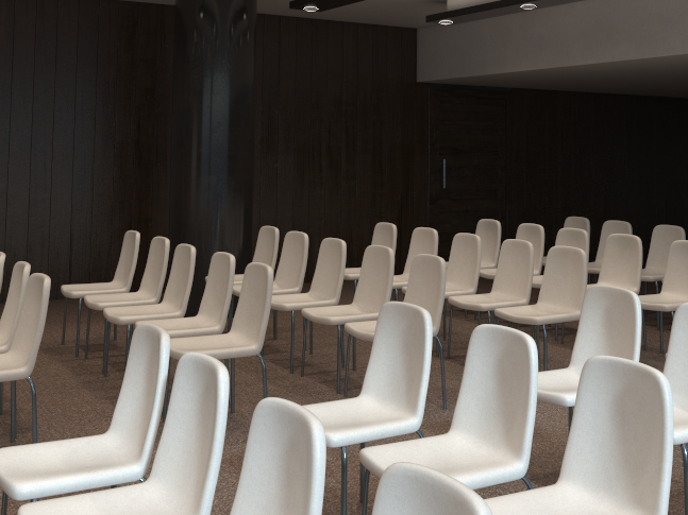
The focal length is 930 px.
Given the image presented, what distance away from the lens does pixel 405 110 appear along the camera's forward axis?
11697 millimetres

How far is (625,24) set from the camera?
28.4 ft

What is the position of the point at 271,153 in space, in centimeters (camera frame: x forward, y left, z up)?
(1084, 84, 121)

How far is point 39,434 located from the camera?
5320 mm

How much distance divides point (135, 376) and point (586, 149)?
1072 cm

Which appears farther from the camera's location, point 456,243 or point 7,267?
point 7,267

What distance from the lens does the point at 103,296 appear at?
7.02 m

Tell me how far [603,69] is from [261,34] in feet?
12.8

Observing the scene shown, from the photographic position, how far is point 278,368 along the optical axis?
272 inches

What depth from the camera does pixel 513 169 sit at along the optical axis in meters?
12.7

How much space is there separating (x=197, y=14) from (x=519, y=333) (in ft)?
19.6

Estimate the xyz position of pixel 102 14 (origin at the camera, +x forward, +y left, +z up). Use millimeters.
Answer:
(9674, 2579, 2569)

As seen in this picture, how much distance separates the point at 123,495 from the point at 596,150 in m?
11.4

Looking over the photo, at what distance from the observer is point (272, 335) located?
8117mm

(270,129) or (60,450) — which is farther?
(270,129)

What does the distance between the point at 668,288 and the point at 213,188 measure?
4.05 m

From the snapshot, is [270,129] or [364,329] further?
[270,129]

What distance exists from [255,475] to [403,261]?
9.35 metres

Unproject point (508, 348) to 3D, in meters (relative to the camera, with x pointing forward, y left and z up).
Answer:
(3.58, -0.61, -0.33)

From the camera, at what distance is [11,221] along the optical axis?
374 inches

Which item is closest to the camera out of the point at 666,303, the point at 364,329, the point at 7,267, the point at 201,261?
the point at 364,329

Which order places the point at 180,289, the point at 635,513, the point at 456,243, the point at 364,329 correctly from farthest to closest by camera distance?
the point at 456,243, the point at 180,289, the point at 364,329, the point at 635,513

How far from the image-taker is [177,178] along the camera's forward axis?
879 cm
